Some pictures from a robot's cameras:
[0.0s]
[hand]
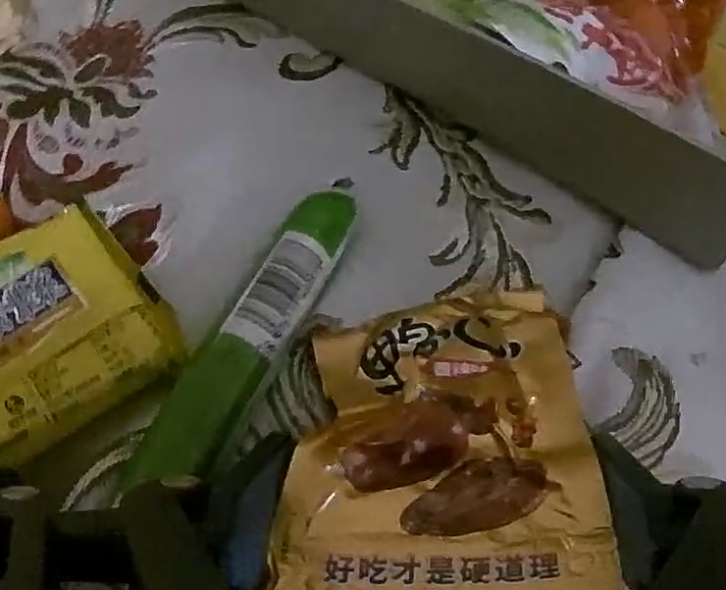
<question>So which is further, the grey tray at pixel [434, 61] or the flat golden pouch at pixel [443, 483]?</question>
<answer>the grey tray</answer>
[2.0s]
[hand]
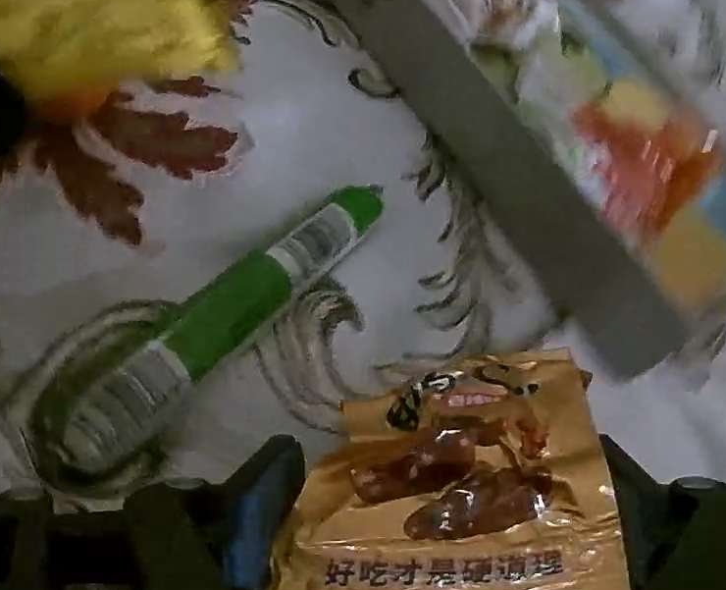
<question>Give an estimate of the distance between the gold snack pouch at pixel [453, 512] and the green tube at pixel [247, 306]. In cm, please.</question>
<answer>around 8.5 centimeters</answer>
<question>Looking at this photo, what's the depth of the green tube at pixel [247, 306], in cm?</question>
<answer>around 18.5 centimeters</answer>
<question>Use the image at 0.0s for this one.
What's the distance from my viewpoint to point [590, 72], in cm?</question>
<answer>around 22.5 centimeters</answer>
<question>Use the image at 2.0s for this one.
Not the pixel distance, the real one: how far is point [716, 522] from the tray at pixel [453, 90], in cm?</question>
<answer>around 21.7 centimeters</answer>
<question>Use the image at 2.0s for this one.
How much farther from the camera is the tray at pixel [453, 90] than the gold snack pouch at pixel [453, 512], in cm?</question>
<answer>around 14.8 centimeters</answer>
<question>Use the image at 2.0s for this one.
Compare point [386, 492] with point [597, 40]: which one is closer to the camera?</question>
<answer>point [386, 492]</answer>
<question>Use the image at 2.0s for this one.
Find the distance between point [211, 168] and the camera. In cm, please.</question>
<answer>around 21.5 centimeters</answer>
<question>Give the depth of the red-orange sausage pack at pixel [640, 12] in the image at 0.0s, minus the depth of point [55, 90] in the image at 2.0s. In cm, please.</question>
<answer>10.1 centimeters</answer>
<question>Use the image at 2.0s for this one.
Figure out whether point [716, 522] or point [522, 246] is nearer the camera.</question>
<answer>point [716, 522]</answer>
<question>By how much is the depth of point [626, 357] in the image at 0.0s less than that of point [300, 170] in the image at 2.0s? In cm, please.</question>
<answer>6.1 centimeters</answer>
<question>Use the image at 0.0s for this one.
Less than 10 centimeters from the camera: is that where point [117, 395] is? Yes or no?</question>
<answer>no</answer>
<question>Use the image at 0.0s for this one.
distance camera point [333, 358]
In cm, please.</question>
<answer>around 16.7 centimeters</answer>
